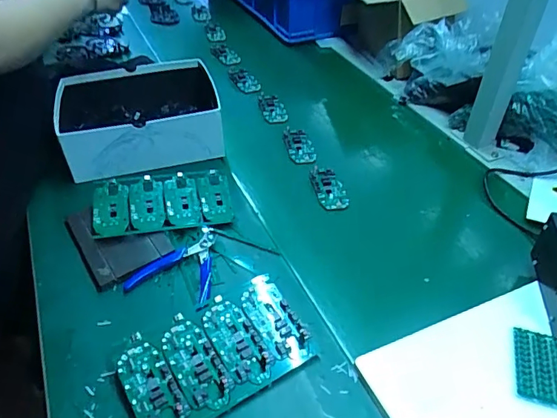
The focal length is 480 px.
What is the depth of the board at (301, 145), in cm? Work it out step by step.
Edges: (288, 126), (301, 164)
Actual span: about 6.9 cm
Span in the image = sqrt((301 - 288)^2 + (164 - 126)^2) = 40 px
Distance from the camera = focal length * actual span / span in the image = 480 * 6.9 / 40 = 82.8 cm
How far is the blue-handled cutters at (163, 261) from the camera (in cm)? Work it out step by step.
Edges: (123, 283), (211, 282)
Actual span: about 10.6 cm
Span in the image = sqrt((211 - 123)^2 + (283 - 282)^2) = 88 px
Distance from the camera = focal length * actual span / span in the image = 480 * 10.6 / 88 = 57.8 cm
